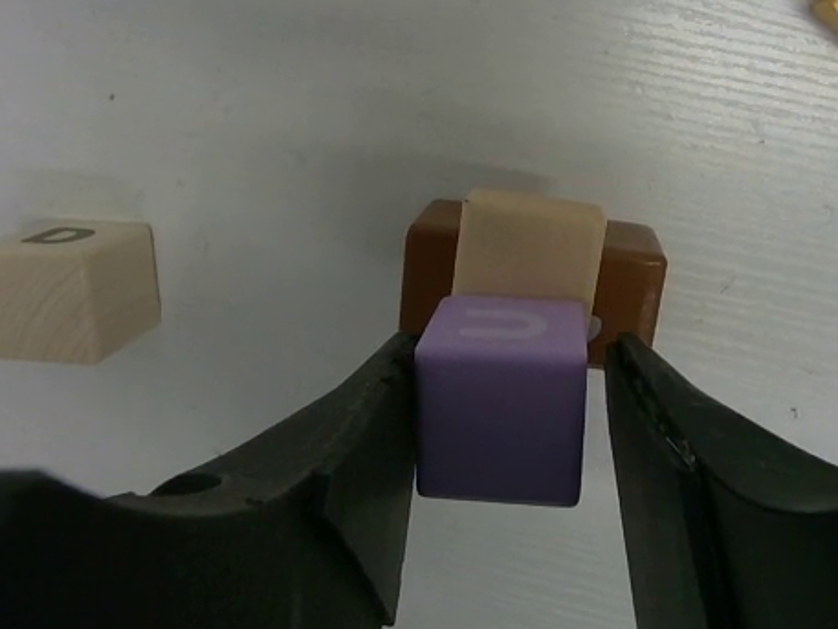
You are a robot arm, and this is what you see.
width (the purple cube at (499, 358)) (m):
0.029
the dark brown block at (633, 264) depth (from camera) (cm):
16.2
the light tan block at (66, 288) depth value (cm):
17.3
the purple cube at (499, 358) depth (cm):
12.2
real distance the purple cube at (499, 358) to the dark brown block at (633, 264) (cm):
5.1
